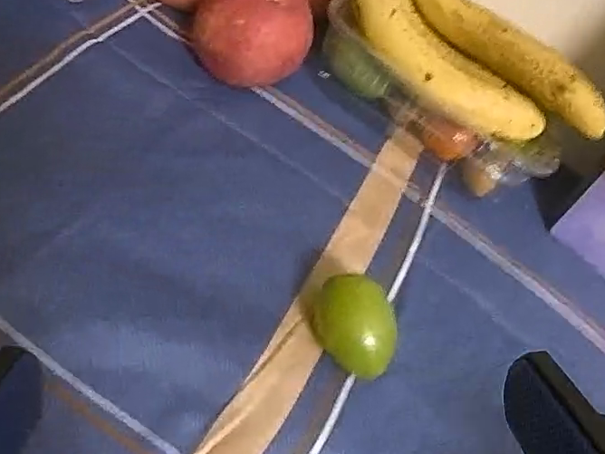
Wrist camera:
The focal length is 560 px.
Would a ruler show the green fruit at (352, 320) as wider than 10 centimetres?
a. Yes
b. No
b
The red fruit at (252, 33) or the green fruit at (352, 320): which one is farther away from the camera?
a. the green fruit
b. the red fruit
b
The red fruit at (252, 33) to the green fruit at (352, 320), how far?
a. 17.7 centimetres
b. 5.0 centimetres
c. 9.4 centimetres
a
